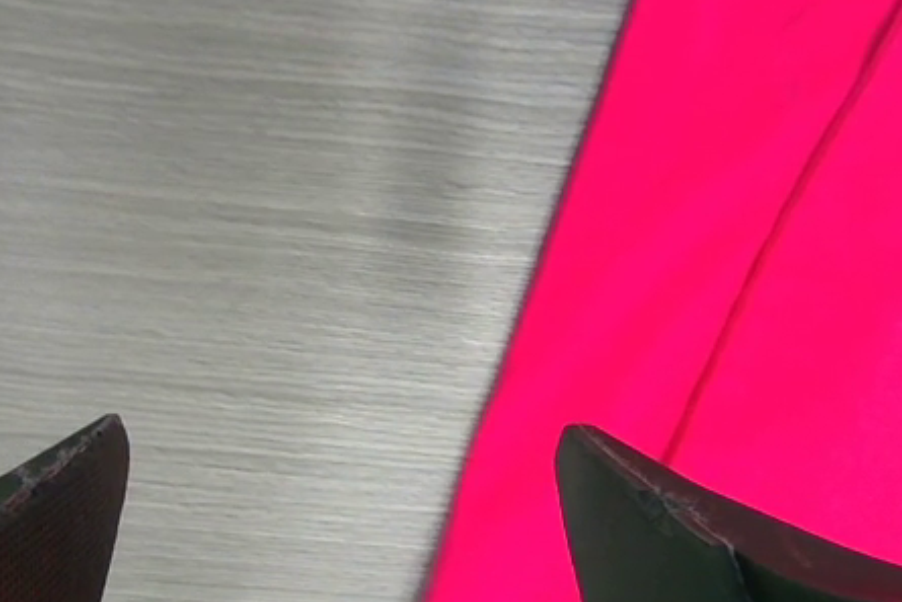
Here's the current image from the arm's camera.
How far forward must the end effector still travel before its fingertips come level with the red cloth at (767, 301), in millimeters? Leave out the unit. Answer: 116
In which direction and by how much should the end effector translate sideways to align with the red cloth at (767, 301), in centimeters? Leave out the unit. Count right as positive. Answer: 15.3
